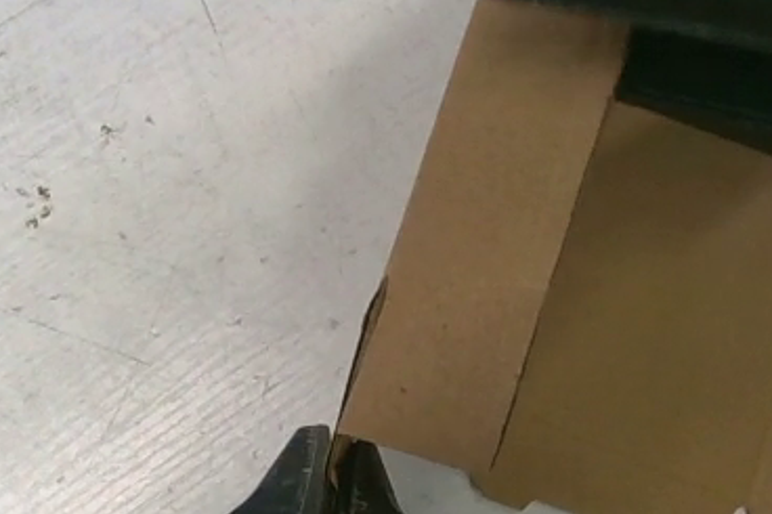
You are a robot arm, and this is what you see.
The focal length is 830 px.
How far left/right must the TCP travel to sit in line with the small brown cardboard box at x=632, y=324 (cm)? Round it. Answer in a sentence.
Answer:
In the left-right direction, the small brown cardboard box at x=632, y=324 is displaced from the claw by 7 centimetres to the right.
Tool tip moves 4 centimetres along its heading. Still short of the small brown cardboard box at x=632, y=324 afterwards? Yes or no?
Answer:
Yes
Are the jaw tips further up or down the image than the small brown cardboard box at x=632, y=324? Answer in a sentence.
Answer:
The jaw tips are further down in the image.
